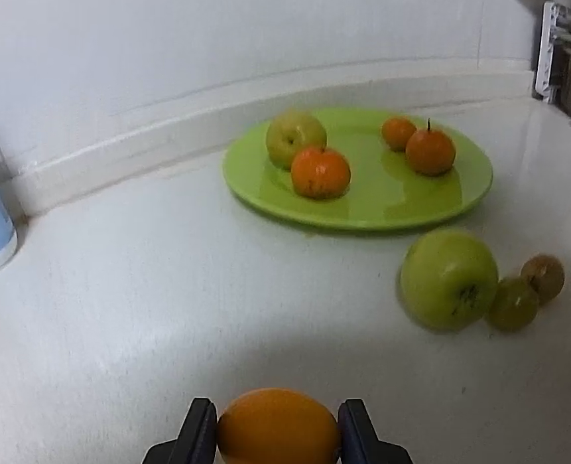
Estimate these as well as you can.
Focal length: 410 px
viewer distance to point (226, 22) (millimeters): 361
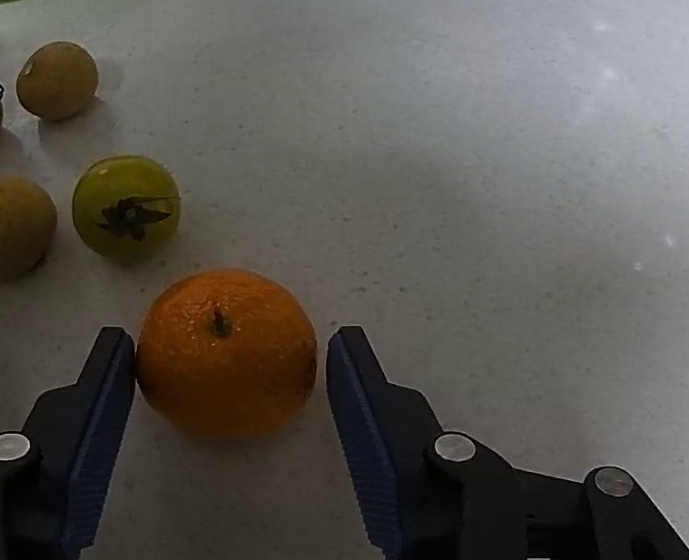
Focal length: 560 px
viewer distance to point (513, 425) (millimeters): 146
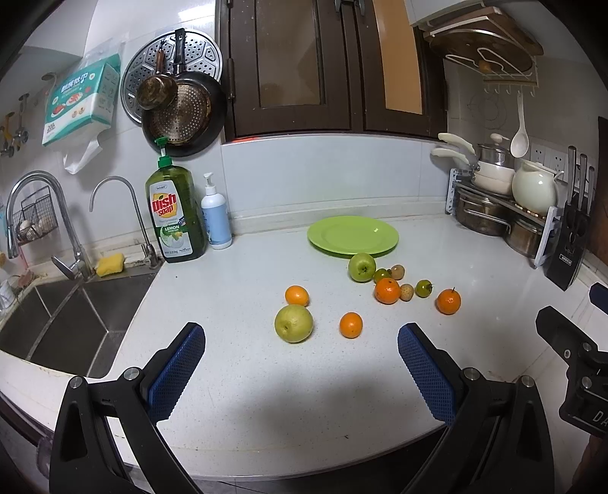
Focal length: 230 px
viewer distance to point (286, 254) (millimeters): 519
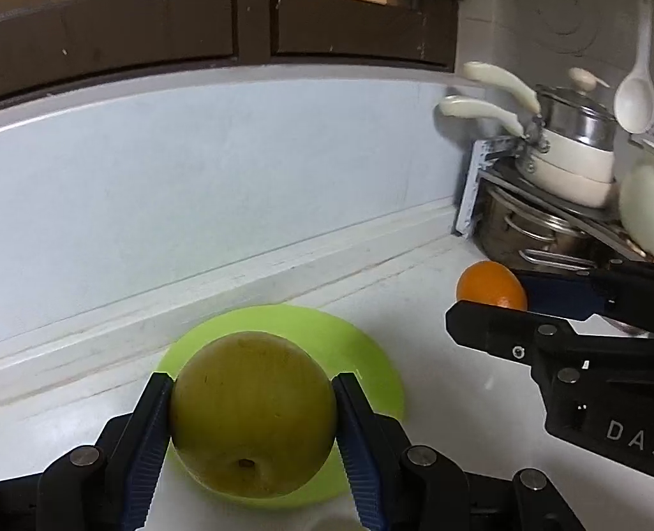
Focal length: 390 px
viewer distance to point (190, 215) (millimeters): 344
